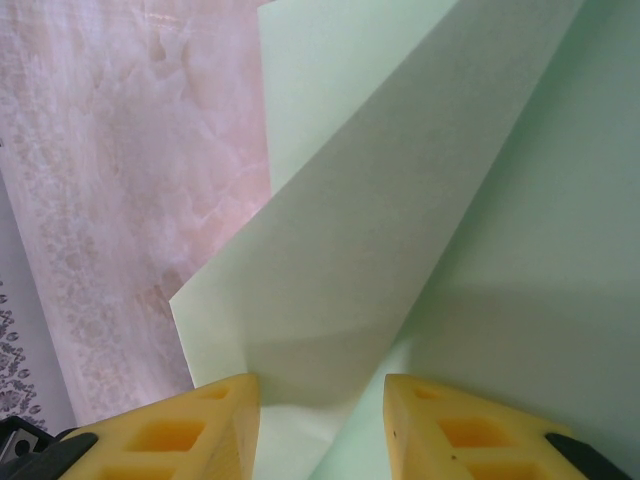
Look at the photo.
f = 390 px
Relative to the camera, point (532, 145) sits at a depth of 64 mm.
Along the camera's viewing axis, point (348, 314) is 94 mm out.
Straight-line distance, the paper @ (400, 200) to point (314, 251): 23 mm.
